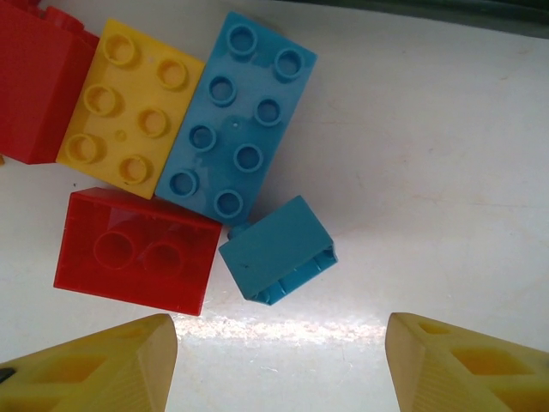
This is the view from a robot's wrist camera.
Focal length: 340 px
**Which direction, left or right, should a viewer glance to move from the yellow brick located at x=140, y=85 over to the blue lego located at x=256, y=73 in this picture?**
Right

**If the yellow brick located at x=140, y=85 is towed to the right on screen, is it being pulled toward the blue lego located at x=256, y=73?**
Yes

